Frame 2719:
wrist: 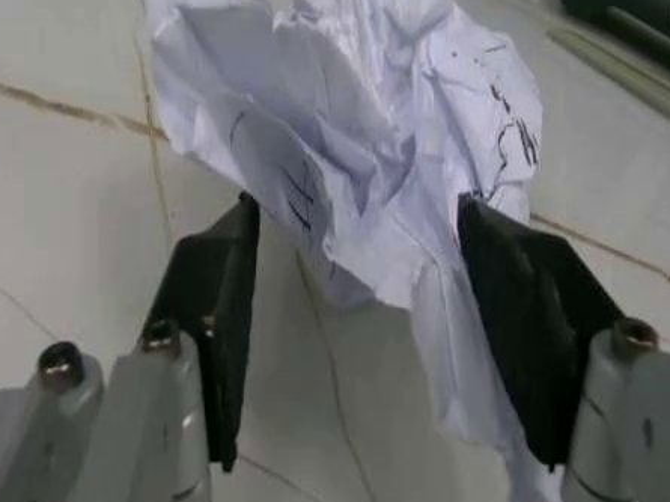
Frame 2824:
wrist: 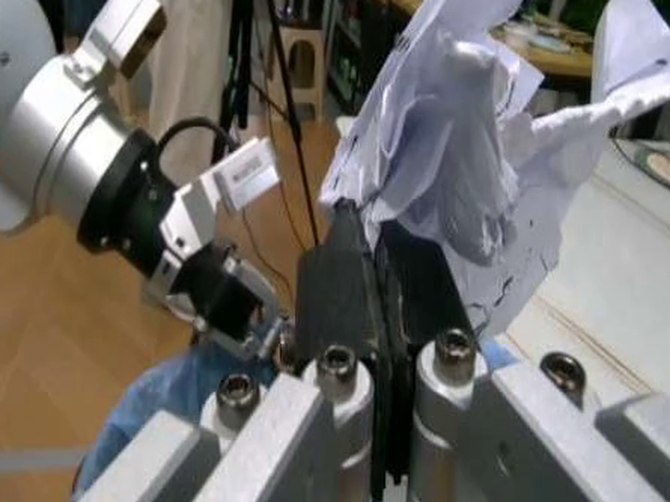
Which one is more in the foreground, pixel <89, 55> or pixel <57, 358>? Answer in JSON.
{"result": "pixel <89, 55>"}
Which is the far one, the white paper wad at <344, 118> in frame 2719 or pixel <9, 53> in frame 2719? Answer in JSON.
{"result": "pixel <9, 53> in frame 2719"}
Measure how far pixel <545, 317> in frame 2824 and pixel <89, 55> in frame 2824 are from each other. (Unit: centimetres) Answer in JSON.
{"result_cm": 46.2}
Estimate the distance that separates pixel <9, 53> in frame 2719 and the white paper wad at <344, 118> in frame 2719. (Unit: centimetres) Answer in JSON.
{"result_cm": 13.2}
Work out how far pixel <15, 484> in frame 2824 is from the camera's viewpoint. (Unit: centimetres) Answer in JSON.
{"result_cm": 105.0}
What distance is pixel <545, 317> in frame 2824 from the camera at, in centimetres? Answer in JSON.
{"result_cm": 52.2}
